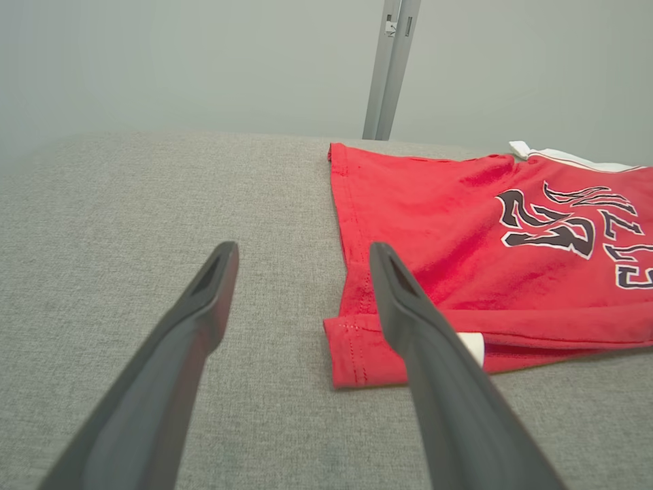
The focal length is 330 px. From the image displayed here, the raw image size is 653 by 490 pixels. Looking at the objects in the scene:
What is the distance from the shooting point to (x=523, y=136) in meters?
0.84

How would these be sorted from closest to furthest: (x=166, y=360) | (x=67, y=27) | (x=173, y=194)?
(x=166, y=360) → (x=173, y=194) → (x=67, y=27)

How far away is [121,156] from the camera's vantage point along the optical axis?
35.1 cm

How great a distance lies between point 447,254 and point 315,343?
0.11 metres

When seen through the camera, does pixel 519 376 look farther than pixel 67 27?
No

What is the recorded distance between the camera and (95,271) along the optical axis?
0.22m

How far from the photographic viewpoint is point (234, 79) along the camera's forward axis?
689 mm

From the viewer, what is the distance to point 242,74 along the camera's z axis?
2.244ft

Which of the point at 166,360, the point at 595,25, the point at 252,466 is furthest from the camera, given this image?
the point at 595,25

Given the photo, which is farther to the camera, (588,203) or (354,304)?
(588,203)

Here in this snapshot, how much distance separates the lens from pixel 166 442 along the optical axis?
0.197ft

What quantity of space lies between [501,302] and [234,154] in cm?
30.1

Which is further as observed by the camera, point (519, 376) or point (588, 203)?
point (588, 203)

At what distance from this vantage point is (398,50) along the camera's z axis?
69.6cm

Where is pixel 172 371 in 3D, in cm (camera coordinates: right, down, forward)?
(-3.1, 2.6, 6.5)

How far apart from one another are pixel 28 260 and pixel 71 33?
26.08 inches

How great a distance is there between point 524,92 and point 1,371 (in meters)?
0.97

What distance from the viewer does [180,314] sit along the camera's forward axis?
7.4 centimetres

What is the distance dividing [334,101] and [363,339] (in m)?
0.67

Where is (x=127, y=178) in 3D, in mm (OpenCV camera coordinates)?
(-198, -66, 310)

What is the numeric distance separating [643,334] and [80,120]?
97.2 centimetres

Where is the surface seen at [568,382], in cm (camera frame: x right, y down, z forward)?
(13.8, 7.9, 20.1)

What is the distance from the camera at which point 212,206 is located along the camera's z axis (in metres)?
0.28
